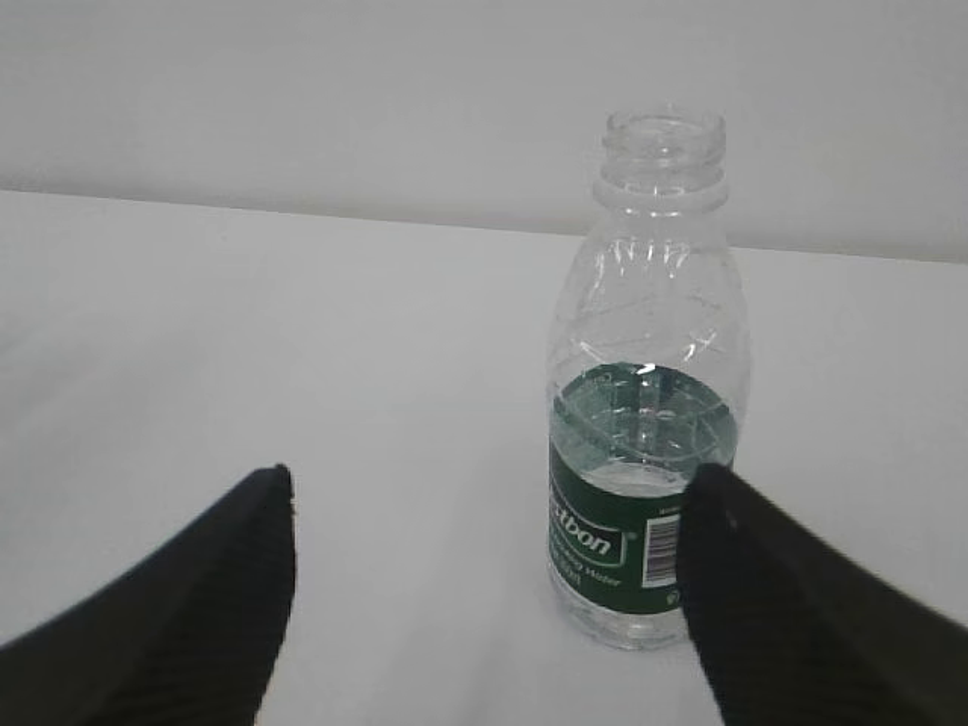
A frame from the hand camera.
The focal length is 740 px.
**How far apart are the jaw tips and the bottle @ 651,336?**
The separation between the fingertips and the bottle @ 651,336 measures 0.092 meters.

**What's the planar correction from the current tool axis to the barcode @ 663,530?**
In the gripper's own frame, pointing the fingers straight at the barcode @ 663,530 calls for a shift of 0.054 meters to the right and 0.067 meters down.

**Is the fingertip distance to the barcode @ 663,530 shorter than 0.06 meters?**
no

